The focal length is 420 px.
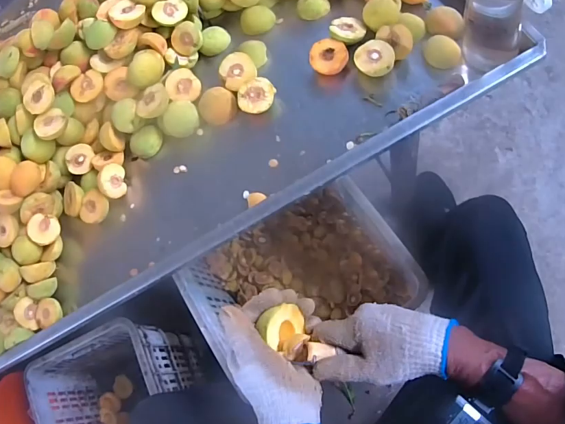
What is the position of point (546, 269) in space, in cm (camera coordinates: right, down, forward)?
(62.9, 12.9, 85.5)

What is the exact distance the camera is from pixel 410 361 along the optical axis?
38.2 centimetres

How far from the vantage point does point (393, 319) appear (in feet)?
1.341

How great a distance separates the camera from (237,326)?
1.308ft

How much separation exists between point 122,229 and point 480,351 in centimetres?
58.4

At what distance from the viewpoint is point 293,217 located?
37.59 inches

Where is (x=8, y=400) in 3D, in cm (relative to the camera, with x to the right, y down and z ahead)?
(-75.2, 51.9, 90.1)

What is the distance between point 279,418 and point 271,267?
0.576m

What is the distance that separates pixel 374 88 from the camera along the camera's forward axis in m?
0.644

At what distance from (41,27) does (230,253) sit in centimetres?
64.2

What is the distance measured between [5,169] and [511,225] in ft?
2.672

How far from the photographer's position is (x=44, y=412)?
0.777 meters

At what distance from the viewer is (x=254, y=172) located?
0.636 meters

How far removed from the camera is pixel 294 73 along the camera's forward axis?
2.250 feet

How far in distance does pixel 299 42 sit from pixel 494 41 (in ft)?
1.098

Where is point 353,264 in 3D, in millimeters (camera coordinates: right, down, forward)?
(143, 105, 843)

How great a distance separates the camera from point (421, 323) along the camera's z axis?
39.9 cm
